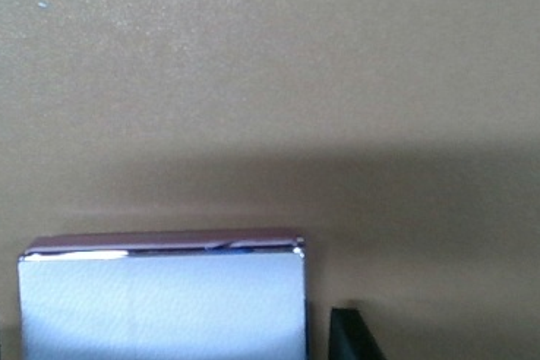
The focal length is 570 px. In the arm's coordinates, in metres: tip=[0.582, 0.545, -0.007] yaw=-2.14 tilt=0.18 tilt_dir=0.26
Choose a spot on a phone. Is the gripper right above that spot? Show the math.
Phone: at (164, 350)
Going straight down, the gripper lands at: (169, 322)
Offset right in the picture ≈ 0.003 m
Offset up in the picture ≈ 0.001 m
Picture right, in the arm's axes = (cos(yaw), sin(yaw)) = (cos(-2.14), sin(-2.14)) = (-0.539, -0.842)
Picture up, in the arm's axes = (-sin(yaw), cos(yaw)) = (0.842, -0.539)
Move = offset right · picture right + offset up · picture up = 0.003 · (-0.539, -0.842) + 0.001 · (0.842, -0.539) = (-0.001, -0.003) m
New position = tip + move = (0.582, 0.545) + (-0.001, -0.003) = (0.581, 0.542) m
Distance to move = √((-0.001)² + (-0.003)²) = 0.003 m
Lined up (within 0.02 m)? 0.003 < 0.02, so yes
